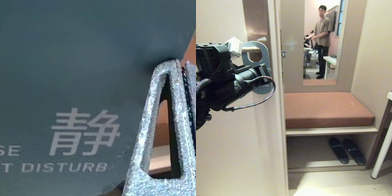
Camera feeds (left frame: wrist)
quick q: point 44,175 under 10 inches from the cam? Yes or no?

yes

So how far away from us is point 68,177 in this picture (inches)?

6.1

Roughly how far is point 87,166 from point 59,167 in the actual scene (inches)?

0.5

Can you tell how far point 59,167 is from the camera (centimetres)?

15.0

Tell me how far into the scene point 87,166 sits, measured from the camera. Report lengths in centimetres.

15.1

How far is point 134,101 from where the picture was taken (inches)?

5.1

